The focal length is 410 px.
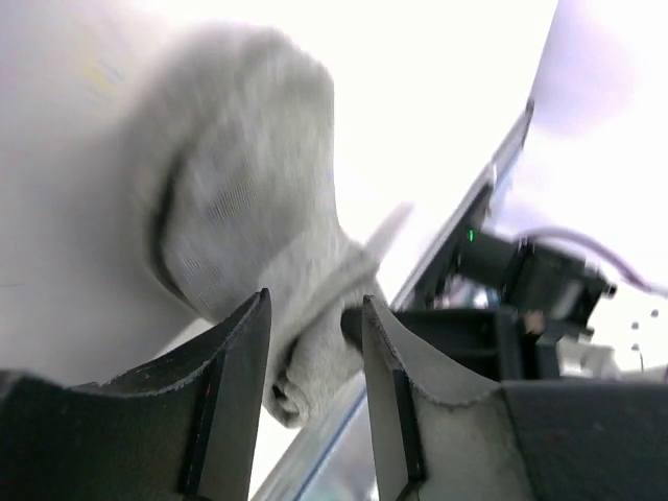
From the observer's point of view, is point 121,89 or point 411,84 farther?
point 411,84

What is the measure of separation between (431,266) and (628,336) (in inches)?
7.46

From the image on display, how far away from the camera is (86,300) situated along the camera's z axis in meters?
0.106

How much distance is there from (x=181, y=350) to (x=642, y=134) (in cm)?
67.1

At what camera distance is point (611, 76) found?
0.529m

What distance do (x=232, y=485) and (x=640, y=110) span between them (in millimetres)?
660

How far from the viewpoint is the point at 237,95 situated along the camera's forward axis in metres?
0.122

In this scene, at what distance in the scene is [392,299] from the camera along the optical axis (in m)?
0.361

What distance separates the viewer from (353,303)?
221 millimetres

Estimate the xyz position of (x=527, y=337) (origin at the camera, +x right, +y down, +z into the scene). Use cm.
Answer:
(9.1, 4.0, 19.0)

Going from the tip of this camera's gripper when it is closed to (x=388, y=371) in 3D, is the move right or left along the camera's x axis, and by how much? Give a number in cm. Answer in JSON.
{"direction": "right", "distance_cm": 1.7}

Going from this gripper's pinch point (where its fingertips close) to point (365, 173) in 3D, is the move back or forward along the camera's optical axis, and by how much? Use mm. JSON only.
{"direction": "forward", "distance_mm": 68}

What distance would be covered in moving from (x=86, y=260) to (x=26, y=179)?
0.025m

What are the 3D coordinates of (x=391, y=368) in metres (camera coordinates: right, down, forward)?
(0.012, 0.023, 0.081)

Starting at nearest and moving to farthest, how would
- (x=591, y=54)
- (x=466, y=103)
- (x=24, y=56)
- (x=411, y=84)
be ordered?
(x=24, y=56)
(x=411, y=84)
(x=466, y=103)
(x=591, y=54)

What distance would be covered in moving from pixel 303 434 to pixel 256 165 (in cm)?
22.3

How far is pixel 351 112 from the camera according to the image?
181mm

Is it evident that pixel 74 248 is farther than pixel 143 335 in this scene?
No

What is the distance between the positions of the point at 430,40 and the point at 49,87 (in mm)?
196

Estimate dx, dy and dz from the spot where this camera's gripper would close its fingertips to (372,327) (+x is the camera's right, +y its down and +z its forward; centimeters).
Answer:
(1.7, 0.3, -3.5)

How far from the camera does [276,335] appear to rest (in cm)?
18.3

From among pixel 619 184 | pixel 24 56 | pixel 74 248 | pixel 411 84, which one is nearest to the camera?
pixel 24 56

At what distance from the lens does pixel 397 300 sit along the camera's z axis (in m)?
0.376

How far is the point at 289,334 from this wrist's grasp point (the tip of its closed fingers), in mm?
50

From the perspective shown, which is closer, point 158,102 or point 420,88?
point 158,102

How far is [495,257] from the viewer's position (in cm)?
44.3

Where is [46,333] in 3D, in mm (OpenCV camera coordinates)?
(-71, 20, 100)
